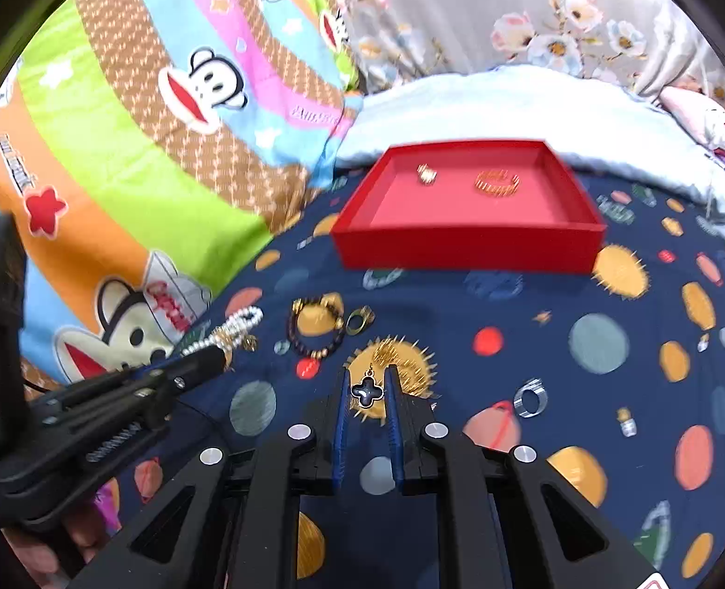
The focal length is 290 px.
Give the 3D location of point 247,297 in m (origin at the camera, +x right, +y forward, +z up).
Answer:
(-0.129, 0.306, -0.003)

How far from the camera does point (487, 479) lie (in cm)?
6.0

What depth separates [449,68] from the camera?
0.846 m

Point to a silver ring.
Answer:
[528, 397]

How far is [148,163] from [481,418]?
49.0cm

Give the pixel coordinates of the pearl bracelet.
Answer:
[238, 323]

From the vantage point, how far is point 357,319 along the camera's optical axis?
9.45 inches

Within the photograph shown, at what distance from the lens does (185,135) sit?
0.360m

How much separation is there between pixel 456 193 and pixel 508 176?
0.090 m

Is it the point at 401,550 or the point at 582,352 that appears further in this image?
the point at 582,352

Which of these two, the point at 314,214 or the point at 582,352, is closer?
the point at 582,352

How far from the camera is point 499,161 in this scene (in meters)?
0.357

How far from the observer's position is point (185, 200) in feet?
1.072

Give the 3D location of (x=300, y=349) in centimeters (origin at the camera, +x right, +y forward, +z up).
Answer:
(-5.1, 23.1, -4.5)

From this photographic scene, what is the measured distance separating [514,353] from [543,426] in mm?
56

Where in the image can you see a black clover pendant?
[367,392]

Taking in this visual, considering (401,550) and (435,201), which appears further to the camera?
(435,201)

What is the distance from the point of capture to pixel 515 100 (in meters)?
0.547

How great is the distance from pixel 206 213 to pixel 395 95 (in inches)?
31.29

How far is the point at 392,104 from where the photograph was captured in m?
0.698

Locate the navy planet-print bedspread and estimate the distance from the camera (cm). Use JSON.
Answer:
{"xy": [528, 313], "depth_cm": 19.1}
